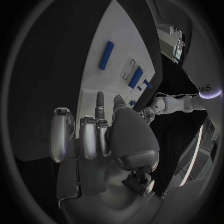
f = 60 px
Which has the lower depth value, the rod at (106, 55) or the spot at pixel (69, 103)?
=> The rod at (106, 55).
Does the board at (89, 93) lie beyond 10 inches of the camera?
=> No.
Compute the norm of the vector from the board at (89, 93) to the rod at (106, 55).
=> 3.2 inches.
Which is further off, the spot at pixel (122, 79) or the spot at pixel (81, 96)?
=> The spot at pixel (122, 79).
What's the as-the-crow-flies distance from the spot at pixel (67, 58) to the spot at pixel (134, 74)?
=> 7.5 inches.
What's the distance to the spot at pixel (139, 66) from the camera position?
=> 6.8 inches.
